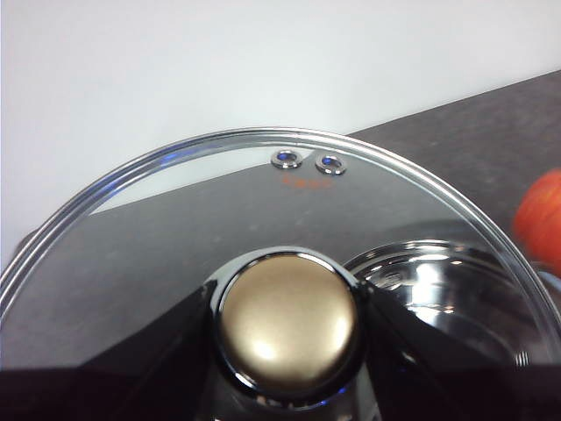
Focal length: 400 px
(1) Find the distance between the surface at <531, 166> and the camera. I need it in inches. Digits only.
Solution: 27.4
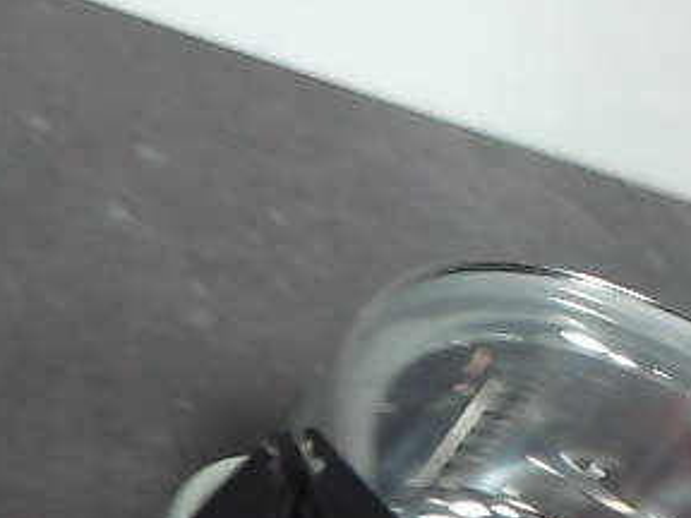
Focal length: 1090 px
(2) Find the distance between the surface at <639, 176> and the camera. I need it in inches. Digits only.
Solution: 36.7
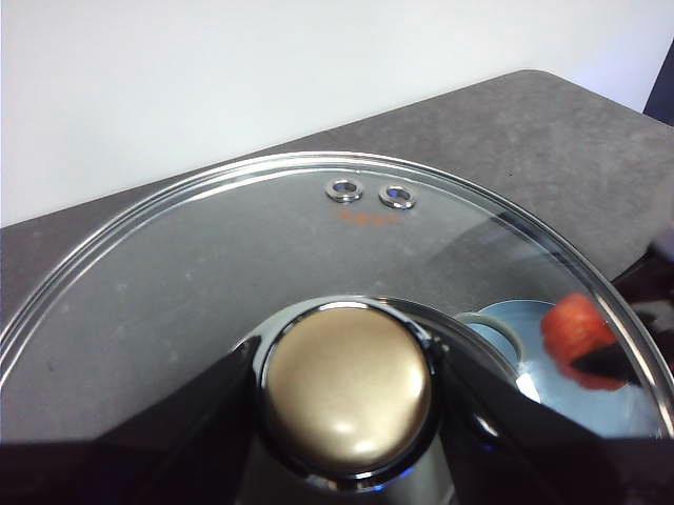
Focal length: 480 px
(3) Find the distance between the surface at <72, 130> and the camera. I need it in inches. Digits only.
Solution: 25.2
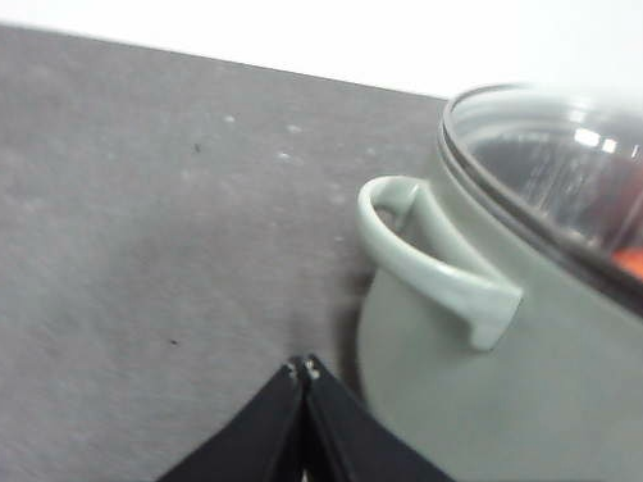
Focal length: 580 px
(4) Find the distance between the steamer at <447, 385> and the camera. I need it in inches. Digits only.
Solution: 8.2
